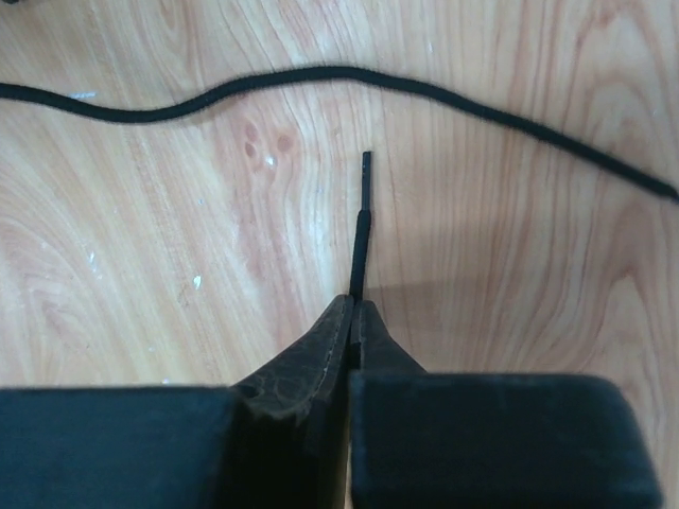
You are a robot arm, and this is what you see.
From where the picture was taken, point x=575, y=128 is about 4.7 inches away.
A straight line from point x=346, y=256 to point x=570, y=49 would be 3.4 inches long.
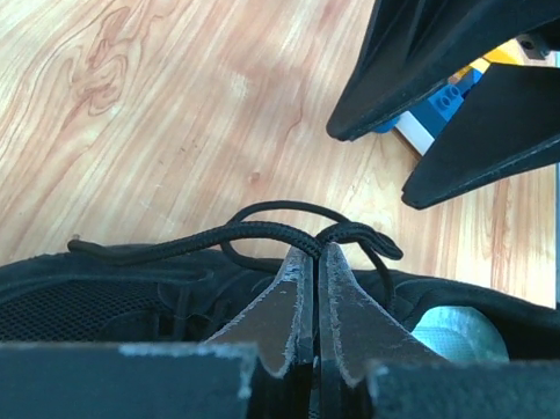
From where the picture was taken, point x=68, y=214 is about 10.2 inches away.
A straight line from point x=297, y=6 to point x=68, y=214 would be 9.2 inches long.
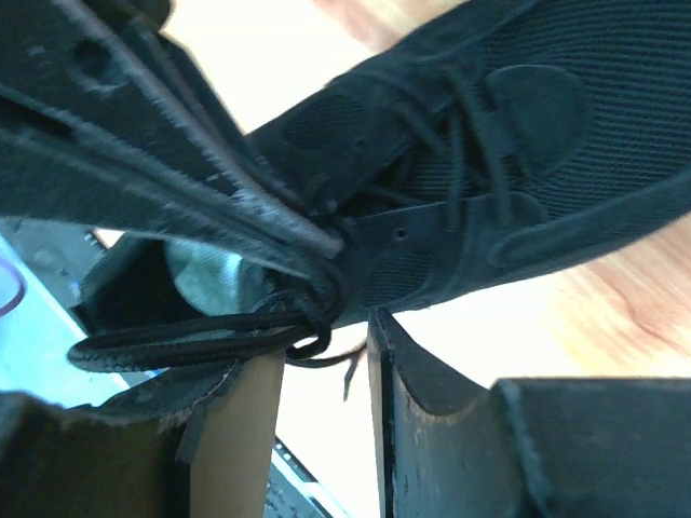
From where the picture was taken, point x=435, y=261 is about 5.8 inches away.
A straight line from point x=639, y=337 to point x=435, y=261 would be 4.3 inches long.
